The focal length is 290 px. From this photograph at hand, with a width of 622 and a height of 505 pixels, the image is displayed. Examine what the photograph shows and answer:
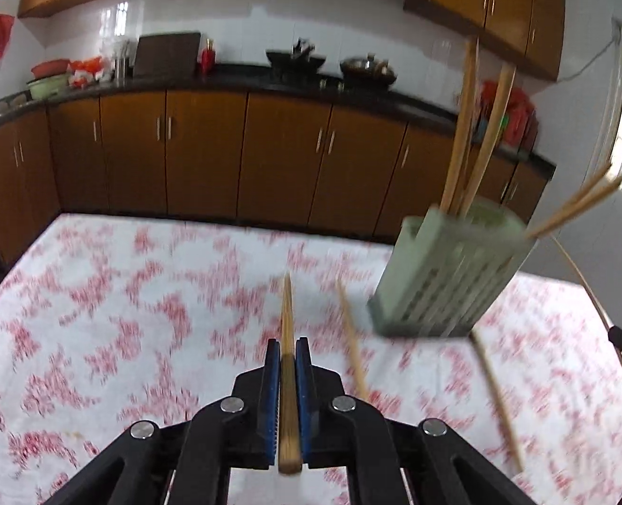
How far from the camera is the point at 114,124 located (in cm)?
106.4

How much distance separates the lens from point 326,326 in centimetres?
27.2

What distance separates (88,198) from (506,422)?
184.0 cm

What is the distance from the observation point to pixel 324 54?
1.46m

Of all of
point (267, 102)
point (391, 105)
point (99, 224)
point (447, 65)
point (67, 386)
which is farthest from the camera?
point (447, 65)

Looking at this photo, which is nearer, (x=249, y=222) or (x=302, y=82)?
(x=302, y=82)

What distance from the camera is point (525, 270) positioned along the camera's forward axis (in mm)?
1625

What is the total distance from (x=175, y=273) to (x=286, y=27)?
1.72 meters

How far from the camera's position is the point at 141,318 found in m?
0.23

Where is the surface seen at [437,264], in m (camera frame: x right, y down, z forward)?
(0.102, 0.008, 0.221)

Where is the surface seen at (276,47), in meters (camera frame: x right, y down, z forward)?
(-0.172, -1.217, 1.412)

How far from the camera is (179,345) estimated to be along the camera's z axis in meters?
0.22

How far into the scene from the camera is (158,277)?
27.3 centimetres

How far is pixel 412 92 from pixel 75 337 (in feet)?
6.68

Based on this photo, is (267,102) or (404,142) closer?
(267,102)

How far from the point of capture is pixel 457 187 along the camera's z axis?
175 millimetres

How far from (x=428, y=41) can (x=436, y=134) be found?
32.29 inches

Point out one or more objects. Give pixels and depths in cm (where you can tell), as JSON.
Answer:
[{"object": "wooden chopstick", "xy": [287, 317]}, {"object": "pale green slotted utensil holder", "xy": [445, 274], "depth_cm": 23.0}]
